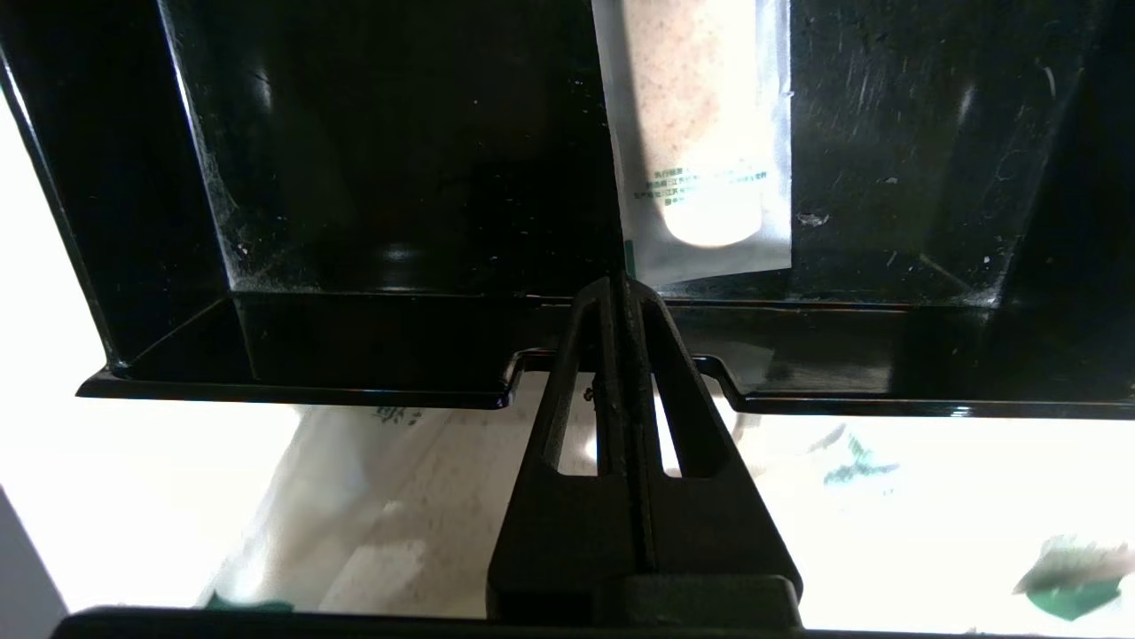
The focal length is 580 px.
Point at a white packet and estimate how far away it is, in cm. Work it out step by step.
Pixel: (692, 51)
Edge pixels: (613, 143), (790, 139)
Span in the image = √((790 - 613)² + (143 - 139)²) = 177 px
Real span ≈ 3.9 cm
Depth = focal length × real span / span in the image = 580 × 3.9 / 177 = 12.8 cm
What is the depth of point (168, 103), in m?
0.12
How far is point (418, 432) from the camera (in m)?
0.17
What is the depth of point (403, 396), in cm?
11.2
